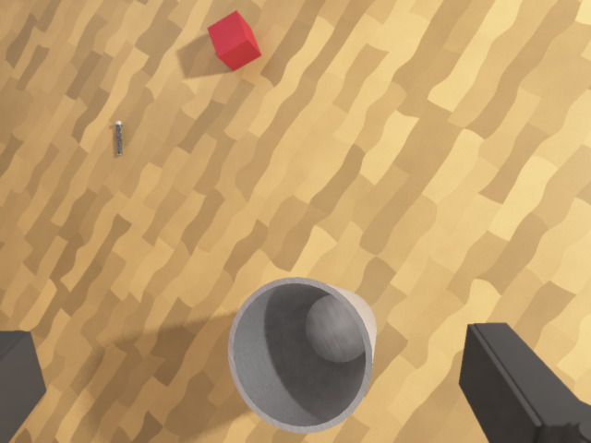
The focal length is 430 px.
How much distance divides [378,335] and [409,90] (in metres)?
0.163

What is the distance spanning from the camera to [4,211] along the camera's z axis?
1.299 ft

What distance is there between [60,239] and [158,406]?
0.166m

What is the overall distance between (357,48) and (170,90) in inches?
6.04

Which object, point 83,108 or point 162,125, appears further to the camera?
point 83,108

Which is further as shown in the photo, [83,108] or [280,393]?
[83,108]

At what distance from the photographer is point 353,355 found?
279mm

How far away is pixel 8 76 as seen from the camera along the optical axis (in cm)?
41.0

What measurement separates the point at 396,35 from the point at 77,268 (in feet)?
1.019

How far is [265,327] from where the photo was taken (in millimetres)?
241

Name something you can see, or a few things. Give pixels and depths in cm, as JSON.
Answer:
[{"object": "cube", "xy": [234, 41], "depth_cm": 30.5}, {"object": "cup", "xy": [302, 353], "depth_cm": 27.3}, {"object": "bolt", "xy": [119, 137], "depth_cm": 35.6}]

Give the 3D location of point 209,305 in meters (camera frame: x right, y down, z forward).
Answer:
(-0.064, 0.062, 0.320)

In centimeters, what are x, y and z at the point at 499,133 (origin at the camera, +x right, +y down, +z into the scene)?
(12.6, -5.5, 26.7)

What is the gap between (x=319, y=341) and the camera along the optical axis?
0.287 meters

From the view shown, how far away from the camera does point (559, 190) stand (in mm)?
254

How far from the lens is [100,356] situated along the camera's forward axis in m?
0.347

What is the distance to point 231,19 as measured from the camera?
30.7 centimetres
